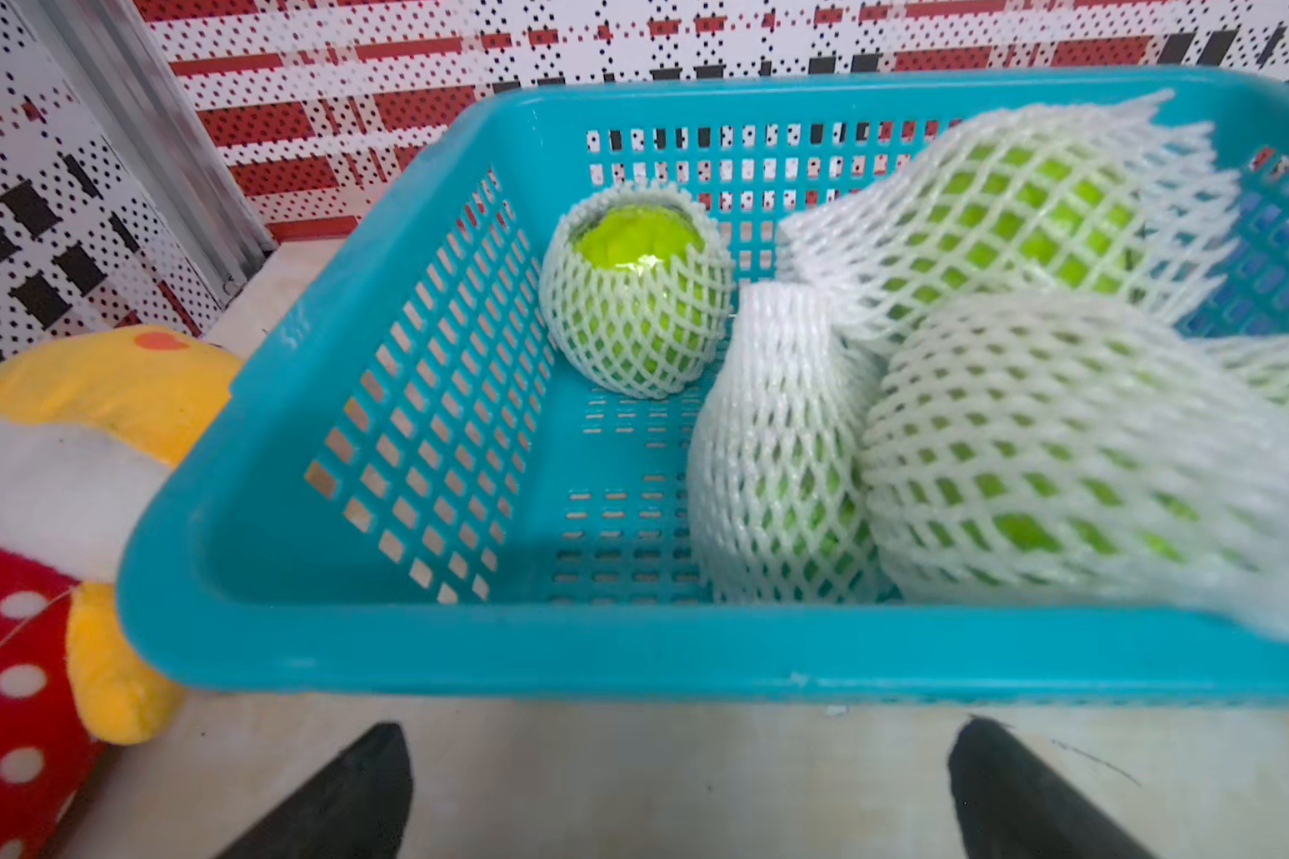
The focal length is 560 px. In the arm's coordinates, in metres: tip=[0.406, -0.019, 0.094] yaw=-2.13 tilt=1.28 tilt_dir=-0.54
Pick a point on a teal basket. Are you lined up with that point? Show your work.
Teal basket: pixel (649, 651)
Going straight down, the gripper lands at: (681, 752)
Error right in the image ≈ -0.003 m
Error up in the image ≈ 0.005 m
Image right, in the arm's axes = (cos(yaw), sin(yaw)) = (cos(-2.13), sin(-2.13)) = (-0.531, -0.848)
Image up, in the arm's axes = (-sin(yaw), cos(yaw)) = (0.848, -0.531)
Move = error right × image right + error up × image up = -0.003 × (-0.531, -0.848) + 0.005 × (0.848, -0.531) = (0.006, 0.000) m
Target = tip + move = (0.406, -0.019) + (0.006, 0.000) = (0.412, -0.019) m
Distance to move = √(0.006² + 0.000²) = 0.006 m
Lined up (within 0.02 m)? 0.006 < 0.02, so yes
